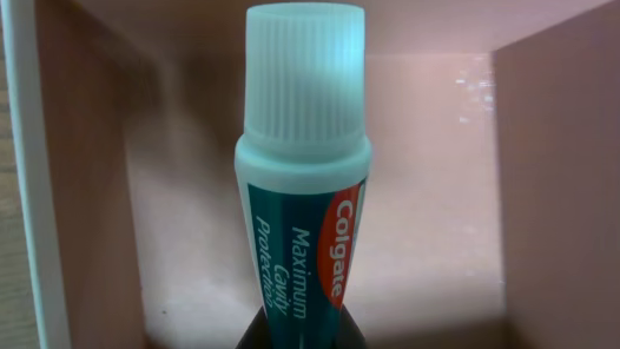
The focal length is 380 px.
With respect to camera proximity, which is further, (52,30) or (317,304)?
(52,30)

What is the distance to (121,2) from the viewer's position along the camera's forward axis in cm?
10.9

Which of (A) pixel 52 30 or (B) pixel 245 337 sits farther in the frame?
(A) pixel 52 30

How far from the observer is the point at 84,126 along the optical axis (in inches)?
4.57

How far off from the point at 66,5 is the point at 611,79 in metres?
0.182

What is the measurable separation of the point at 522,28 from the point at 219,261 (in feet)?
0.554

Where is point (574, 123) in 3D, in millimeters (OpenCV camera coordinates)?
(108, -21, 161)

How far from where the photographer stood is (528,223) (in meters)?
0.190

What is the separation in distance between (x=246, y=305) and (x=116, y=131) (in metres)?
0.099

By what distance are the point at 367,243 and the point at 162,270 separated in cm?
10.0

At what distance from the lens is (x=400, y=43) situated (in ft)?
0.582

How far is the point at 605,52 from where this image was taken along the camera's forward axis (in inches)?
5.72

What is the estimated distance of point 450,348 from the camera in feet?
0.673

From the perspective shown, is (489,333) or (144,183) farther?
(489,333)

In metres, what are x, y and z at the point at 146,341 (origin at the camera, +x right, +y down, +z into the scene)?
(-0.075, 0.077, 0.170)

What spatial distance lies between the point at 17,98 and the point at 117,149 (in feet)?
0.257

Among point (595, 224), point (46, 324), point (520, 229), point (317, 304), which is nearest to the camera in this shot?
point (317, 304)

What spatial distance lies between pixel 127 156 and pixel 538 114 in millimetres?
186

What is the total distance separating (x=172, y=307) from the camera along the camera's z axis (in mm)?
173

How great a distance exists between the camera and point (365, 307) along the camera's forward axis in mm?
194

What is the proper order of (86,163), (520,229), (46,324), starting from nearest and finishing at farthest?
(46,324)
(86,163)
(520,229)

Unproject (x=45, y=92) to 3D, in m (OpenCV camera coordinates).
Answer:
(-0.064, -0.020, 0.089)

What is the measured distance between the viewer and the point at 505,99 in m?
0.199
